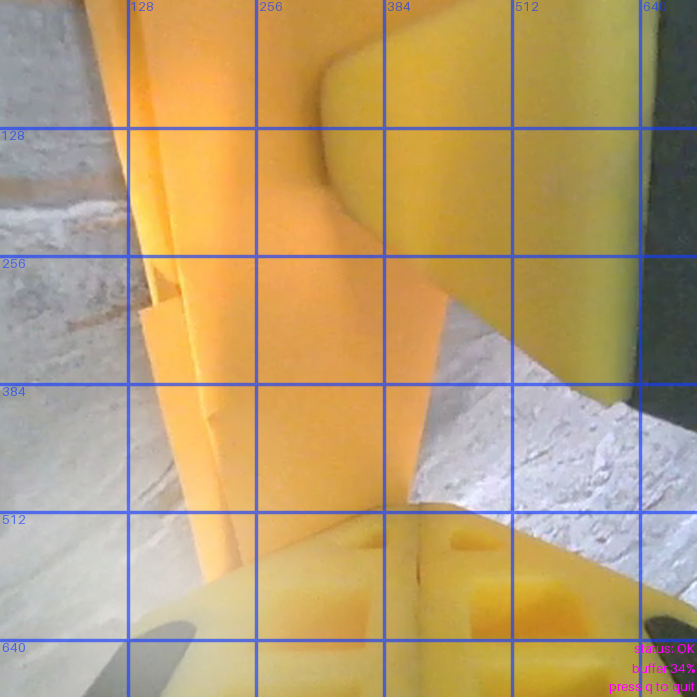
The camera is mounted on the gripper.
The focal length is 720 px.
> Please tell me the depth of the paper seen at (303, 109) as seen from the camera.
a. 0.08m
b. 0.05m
a. 0.08m
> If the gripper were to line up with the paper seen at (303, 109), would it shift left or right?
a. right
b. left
b. left
